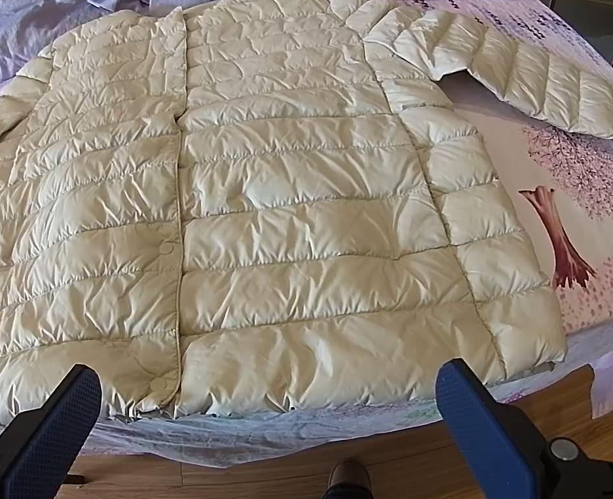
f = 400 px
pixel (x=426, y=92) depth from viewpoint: 33.7 cm.
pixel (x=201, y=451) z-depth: 41.9 cm.
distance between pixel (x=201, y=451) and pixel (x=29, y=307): 27.3 cm.
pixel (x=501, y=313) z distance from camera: 22.8 cm.
